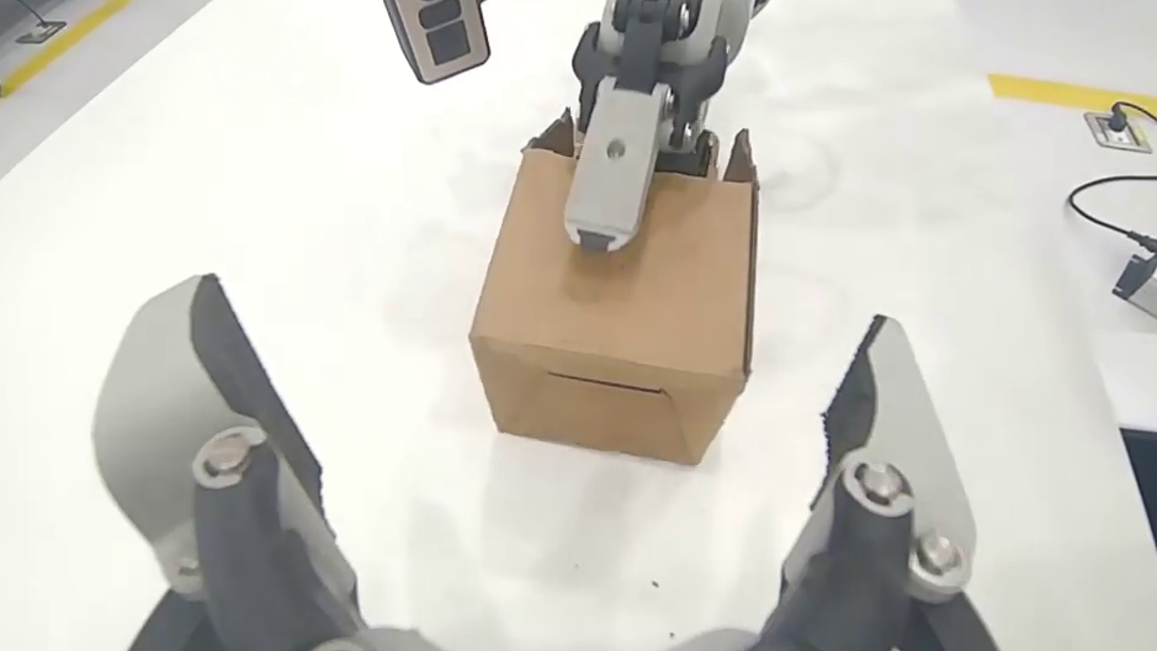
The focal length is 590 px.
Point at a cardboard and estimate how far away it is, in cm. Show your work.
Location: (625, 349)
Edges: (487, 275), (753, 301)
Apparent size = sqrt((753 - 487)^2 + (301 - 275)^2) = 267 px
Physical size: about 8.3 cm
Distance from the camera = focal length * physical size / apparent size = 590 * 8.3 / 267 = 18.3 cm
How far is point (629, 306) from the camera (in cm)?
18.2
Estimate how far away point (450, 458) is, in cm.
23.1
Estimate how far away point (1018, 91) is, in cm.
139.7
